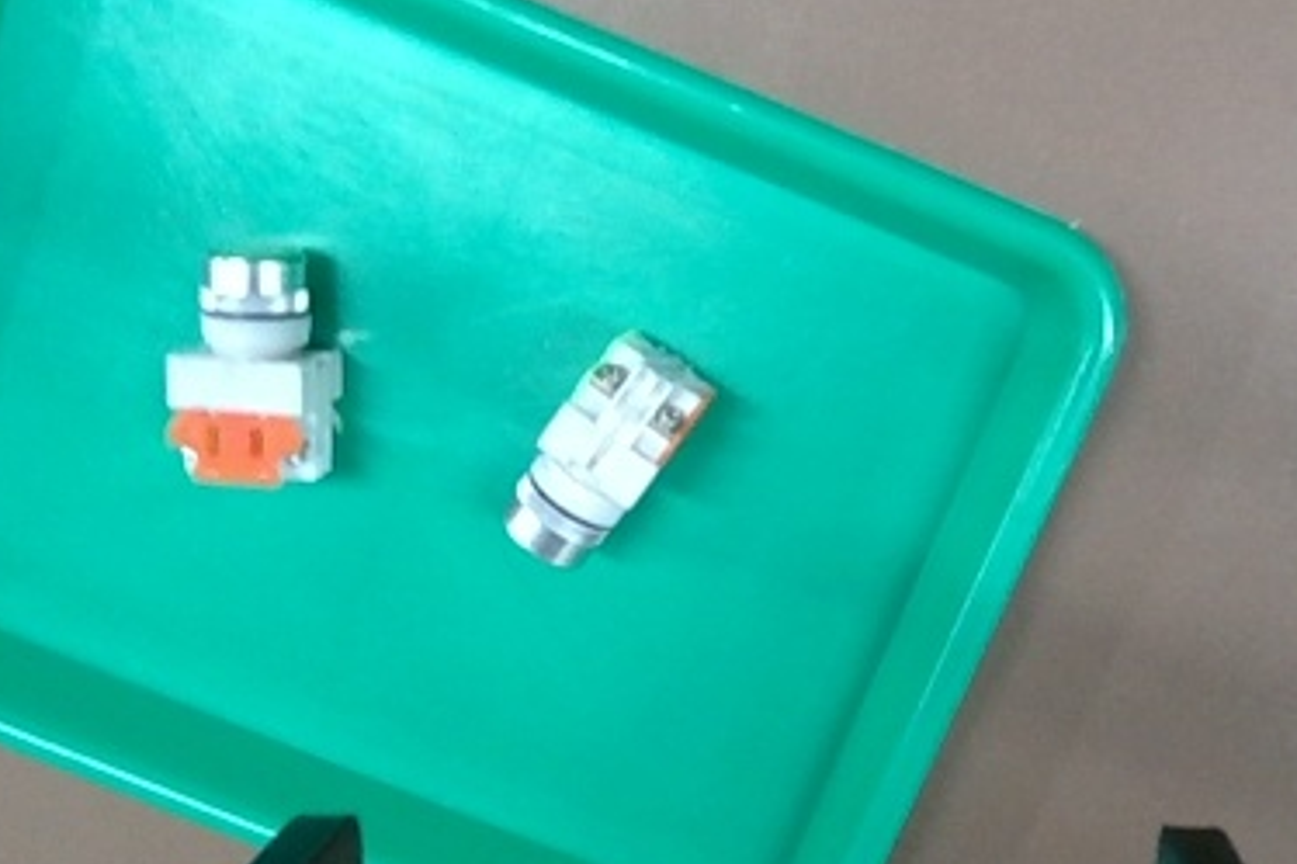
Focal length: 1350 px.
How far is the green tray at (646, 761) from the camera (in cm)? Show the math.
Physical size ~ 24.9 cm
Edges: (213, 820), (551, 13)
Apparent size = sqrt((551 - 213)**2 + (820 - 13)**2) = 875 px
Distance from the camera = focal length * physical size / apparent size = 1350 * 24.9 / 875 = 38.4 cm
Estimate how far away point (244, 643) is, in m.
0.40
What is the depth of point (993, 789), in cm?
40.7
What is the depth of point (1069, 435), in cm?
36.1
